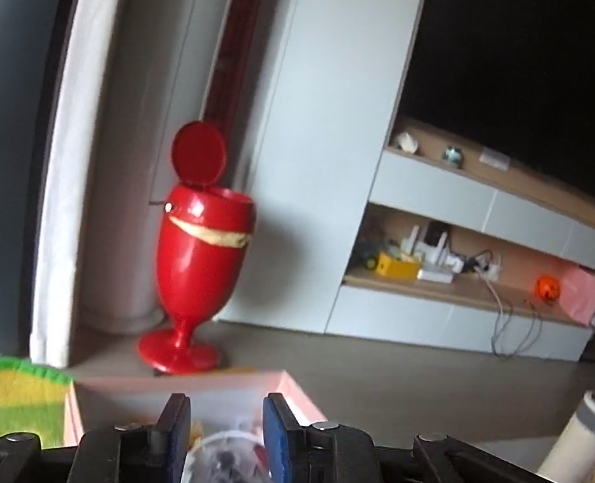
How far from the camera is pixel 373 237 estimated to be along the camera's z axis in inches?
83.48

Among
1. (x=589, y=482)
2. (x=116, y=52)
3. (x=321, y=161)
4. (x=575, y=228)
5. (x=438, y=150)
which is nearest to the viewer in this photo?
(x=589, y=482)

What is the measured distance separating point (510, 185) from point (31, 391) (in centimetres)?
218.3

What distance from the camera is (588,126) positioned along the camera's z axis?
2.084m

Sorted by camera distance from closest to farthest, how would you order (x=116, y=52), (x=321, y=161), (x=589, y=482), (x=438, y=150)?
(x=589, y=482) < (x=116, y=52) < (x=321, y=161) < (x=438, y=150)

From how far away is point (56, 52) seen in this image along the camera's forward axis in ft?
3.181

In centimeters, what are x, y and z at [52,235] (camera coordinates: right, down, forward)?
(-59.5, -2.2, 109.7)

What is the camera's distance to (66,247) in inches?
44.02

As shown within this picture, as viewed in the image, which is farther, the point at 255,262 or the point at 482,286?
the point at 482,286

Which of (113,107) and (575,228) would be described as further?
(575,228)

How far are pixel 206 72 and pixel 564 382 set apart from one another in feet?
7.288

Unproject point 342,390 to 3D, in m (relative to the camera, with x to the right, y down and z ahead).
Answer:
(0.160, 0.497, 1.600)

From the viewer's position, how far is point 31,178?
3.406 ft

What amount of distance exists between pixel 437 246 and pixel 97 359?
1626mm

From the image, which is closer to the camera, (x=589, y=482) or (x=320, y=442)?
(x=320, y=442)

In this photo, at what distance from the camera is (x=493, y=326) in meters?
2.191

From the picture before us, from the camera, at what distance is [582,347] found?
247.9 centimetres

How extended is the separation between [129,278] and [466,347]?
1563 mm

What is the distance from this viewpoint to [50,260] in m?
1.115

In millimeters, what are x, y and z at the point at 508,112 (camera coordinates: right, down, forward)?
(918, -561, 1923)

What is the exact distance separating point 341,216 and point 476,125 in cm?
71.4

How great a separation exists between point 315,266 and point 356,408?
0.553m

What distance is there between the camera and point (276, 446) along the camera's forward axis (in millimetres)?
112
